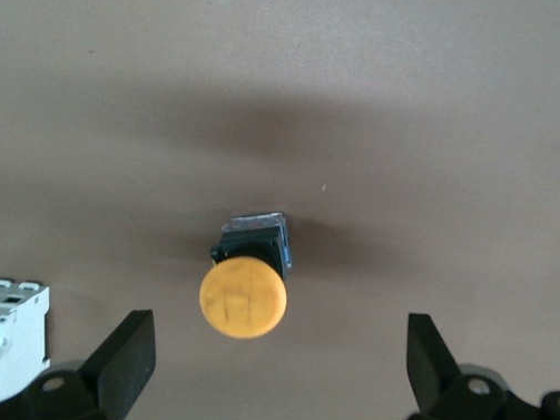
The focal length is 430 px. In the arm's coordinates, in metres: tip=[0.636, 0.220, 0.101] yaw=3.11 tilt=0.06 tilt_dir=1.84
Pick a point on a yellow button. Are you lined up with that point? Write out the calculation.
Yellow button: pixel (243, 295)
Spot straight below the gripper: (287, 289)
Offset right in the image ≈ -0.019 m
Offset up in the image ≈ -0.002 m
Image right, in the arm's axes = (cos(yaw), sin(yaw)) = (cos(3.11), sin(3.11)) = (-1.000, 0.032)
Image up, in the arm's axes = (-sin(yaw), cos(yaw)) = (-0.032, -1.000)
Move = offset right * image right + offset up * image up = -0.019 * (-1.000, 0.032) + (-0.002) * (-0.032, -1.000) = (0.019, 0.001) m
Goal = tip + move = (0.636, 0.220) + (0.019, 0.001) = (0.655, 0.221) m
Length of the move = sqrt(0.019^2 + 0.001^2) = 0.019 m
Lined up (within 0.02 m)? 0.019 < 0.02, so yes
